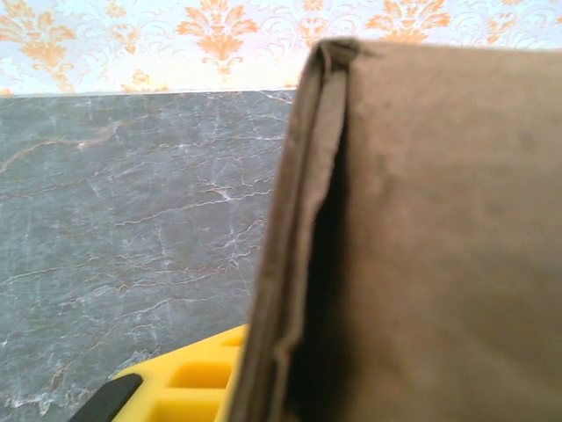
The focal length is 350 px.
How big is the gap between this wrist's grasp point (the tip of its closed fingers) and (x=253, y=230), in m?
0.11

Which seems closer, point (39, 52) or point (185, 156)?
point (185, 156)

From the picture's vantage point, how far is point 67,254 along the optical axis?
0.20 meters

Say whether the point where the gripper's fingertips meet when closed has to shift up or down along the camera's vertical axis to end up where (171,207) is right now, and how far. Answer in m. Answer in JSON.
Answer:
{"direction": "up", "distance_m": 0.037}

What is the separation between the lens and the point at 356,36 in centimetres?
26.5

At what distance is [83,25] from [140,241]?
7.03 inches

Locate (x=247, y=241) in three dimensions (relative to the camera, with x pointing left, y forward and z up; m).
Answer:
(0.017, 0.201, -0.017)

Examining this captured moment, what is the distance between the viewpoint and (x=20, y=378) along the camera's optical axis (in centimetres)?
16.4

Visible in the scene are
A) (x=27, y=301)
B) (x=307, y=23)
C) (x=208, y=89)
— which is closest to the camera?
(x=27, y=301)

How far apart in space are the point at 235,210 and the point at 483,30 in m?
0.23

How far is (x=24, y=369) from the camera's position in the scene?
6.54 inches

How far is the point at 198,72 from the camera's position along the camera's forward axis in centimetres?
29.0

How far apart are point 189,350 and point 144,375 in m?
0.01

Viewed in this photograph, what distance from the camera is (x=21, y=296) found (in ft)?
0.61

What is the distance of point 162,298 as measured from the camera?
18.4 cm

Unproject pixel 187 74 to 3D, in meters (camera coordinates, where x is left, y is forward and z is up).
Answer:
(0.075, 0.289, 0.116)

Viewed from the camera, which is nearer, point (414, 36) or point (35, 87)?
point (414, 36)

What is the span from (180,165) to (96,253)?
7.6cm

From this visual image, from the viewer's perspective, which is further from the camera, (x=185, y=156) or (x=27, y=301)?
(x=185, y=156)

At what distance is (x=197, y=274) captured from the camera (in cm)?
19.0

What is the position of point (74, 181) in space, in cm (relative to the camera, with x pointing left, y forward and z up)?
(13.5, 22.9, 2.0)

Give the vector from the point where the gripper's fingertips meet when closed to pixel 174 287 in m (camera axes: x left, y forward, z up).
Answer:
(0.057, 0.093, -0.006)

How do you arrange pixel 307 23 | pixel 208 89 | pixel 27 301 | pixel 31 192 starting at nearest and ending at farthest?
pixel 27 301, pixel 31 192, pixel 307 23, pixel 208 89

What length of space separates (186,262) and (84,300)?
57 millimetres

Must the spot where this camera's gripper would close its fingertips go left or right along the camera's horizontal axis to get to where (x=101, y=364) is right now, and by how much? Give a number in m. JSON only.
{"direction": "left", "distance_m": 0.086}

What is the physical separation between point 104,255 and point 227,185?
0.08m

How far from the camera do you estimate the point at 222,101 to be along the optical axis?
0.27 m
